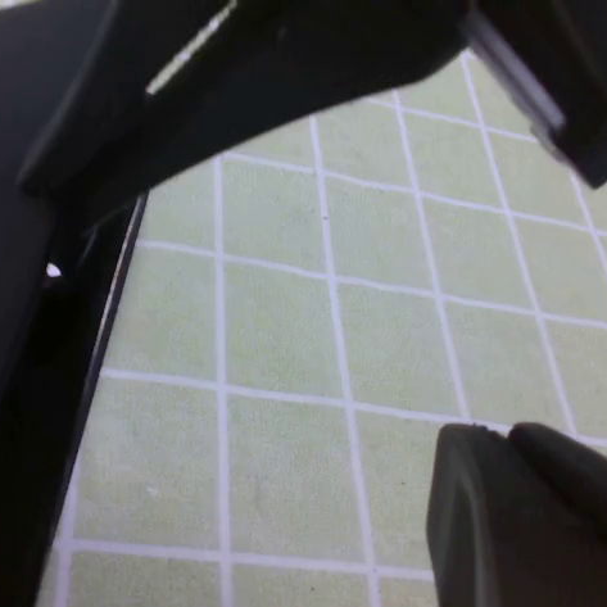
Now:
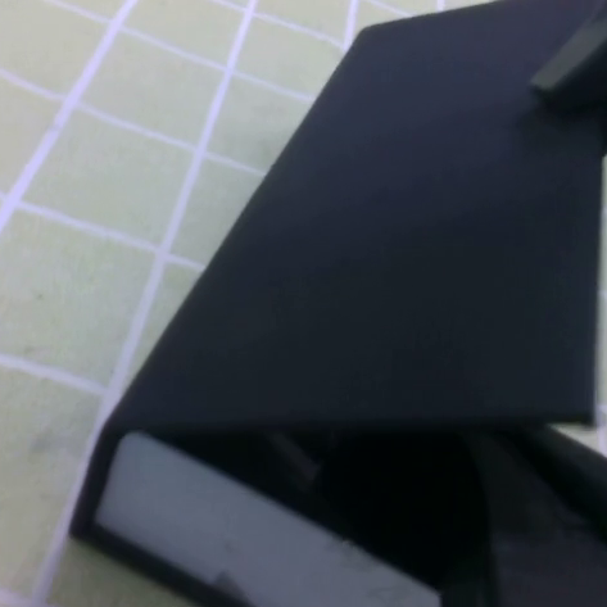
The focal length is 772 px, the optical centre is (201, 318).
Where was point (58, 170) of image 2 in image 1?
out of view
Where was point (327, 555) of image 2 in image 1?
out of view
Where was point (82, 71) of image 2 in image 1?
out of view
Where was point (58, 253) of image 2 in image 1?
out of view
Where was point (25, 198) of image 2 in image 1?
out of view
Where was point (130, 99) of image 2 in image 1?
out of view
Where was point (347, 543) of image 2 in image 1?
out of view
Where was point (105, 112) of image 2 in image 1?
out of view
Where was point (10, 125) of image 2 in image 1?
out of view
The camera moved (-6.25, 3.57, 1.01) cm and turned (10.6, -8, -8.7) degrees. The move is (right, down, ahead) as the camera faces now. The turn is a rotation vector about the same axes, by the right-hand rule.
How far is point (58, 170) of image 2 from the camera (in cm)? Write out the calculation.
In image 1: out of view, so can't triangulate
Depth by eye: about 20.9 cm
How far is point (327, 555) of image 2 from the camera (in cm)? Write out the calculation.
In image 1: out of view, so can't triangulate
Depth by eye: about 11.8 cm
